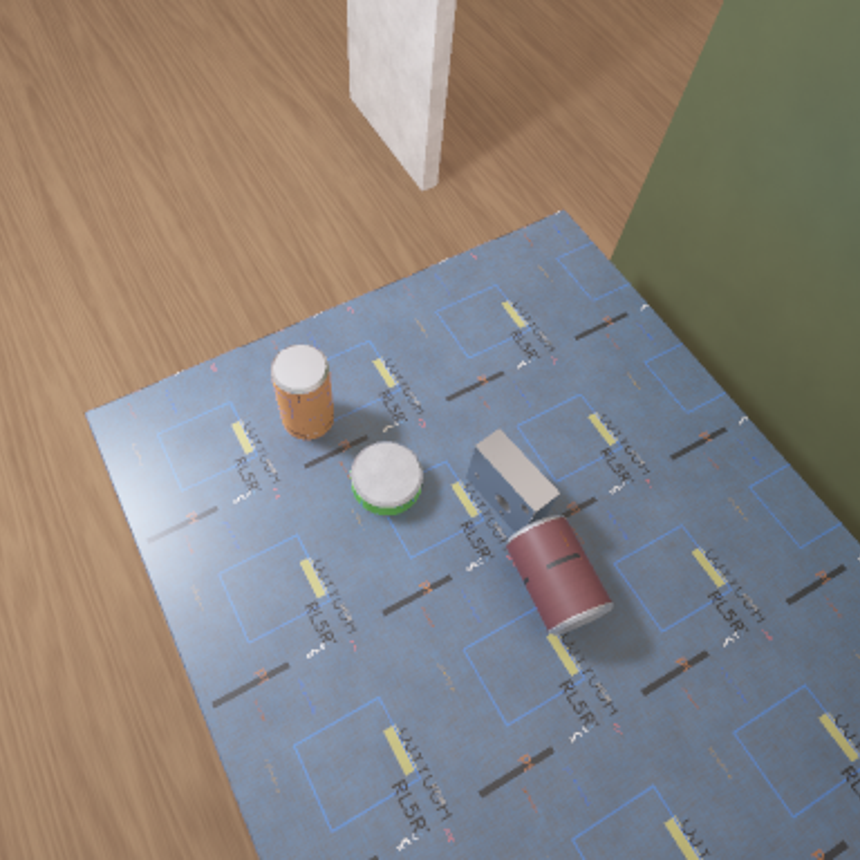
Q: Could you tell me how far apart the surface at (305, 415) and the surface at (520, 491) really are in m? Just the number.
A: 0.26
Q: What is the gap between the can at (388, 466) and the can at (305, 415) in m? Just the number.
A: 0.06
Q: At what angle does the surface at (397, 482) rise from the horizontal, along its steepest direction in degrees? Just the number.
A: 0
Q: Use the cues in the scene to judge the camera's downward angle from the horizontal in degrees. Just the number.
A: 62
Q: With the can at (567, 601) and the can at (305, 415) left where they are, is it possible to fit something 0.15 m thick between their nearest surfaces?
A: Yep
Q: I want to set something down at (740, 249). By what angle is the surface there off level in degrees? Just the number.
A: 90
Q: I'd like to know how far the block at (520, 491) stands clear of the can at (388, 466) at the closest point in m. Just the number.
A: 0.05
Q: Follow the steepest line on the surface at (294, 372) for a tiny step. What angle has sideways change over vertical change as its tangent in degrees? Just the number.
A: 90
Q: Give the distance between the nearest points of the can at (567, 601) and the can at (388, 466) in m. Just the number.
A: 0.12
